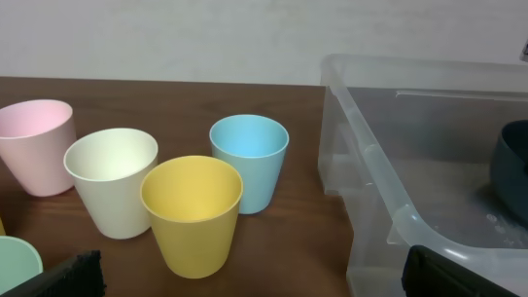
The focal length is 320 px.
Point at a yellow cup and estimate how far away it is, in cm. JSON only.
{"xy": [192, 187], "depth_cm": 27.9}
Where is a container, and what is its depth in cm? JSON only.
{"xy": [416, 113], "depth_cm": 37.6}
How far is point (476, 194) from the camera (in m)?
0.37
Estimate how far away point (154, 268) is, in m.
0.28
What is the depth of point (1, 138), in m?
0.28
